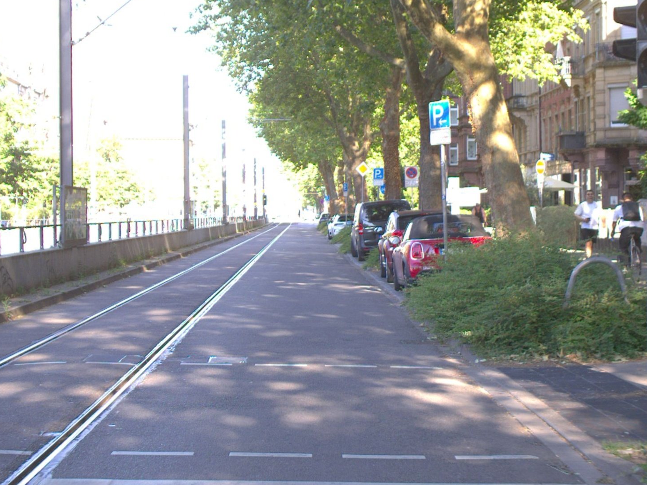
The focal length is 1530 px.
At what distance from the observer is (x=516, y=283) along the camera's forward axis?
16.4m

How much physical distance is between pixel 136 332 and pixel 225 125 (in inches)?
1764

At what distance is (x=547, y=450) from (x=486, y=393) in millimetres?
2997

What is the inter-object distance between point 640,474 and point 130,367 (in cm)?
679

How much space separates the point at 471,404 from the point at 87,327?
8582 mm

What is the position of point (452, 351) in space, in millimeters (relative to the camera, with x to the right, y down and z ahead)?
(1395, 1168, 16564)

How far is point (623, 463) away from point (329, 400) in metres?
3.55

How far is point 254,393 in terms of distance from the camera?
11.9 metres

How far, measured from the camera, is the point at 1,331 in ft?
60.4

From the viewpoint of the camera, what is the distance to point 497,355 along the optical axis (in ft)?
50.2

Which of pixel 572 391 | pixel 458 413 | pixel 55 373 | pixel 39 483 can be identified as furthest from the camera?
pixel 55 373

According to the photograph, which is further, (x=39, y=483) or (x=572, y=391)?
(x=572, y=391)

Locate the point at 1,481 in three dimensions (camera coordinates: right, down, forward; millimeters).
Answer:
(-1667, 1228, 7887)

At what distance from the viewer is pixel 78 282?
95.4 ft

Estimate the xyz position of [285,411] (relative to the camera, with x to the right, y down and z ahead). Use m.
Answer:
(-0.27, 1.19, 10.82)

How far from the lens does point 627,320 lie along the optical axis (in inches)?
590

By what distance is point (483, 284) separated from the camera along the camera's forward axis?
17408 mm

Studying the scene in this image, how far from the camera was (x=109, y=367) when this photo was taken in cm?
1370

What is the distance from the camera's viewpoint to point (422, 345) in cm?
1727

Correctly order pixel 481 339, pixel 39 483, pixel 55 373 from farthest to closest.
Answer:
pixel 481 339
pixel 55 373
pixel 39 483

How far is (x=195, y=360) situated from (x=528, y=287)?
345 centimetres

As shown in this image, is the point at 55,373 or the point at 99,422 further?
the point at 55,373
